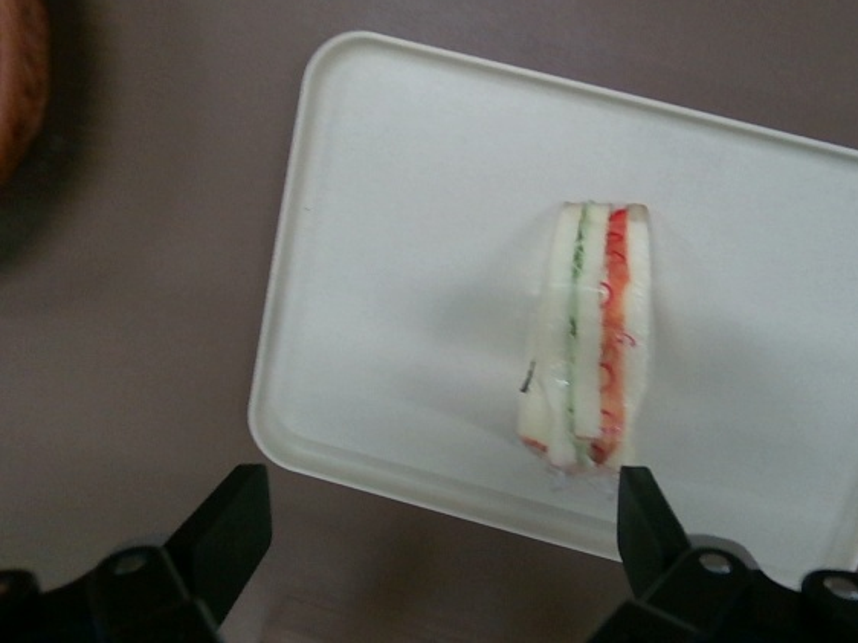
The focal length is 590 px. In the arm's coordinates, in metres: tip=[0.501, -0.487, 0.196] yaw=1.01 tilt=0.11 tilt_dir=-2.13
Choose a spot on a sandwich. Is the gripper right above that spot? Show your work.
Sandwich: pixel (593, 339)
Spot straight below the gripper: (504, 320)
Error right in the image ~ 0.047 m
Error up in the image ~ 0.007 m, after correcting for the viewing angle (in raw pixels, the point is below the landing spot)
Image right, in the arm's axes = (cos(yaw), sin(yaw)) = (cos(1.01), sin(1.01)) = (0.532, 0.847)
Image up, in the arm's axes = (-sin(yaw), cos(yaw)) = (-0.847, 0.532)
Move = error right * image right + error up * image up = 0.047 * (0.532, 0.847) + 0.007 * (-0.847, 0.532) = (0.019, 0.044) m
Goal = tip + move = (0.501, -0.487) + (0.019, 0.044) = (0.520, -0.443) m
Length of the move = sqrt(0.019**2 + 0.044**2) = 0.048 m
Lined up (within 0.02 m)? 0.048 >= 0.02, so no
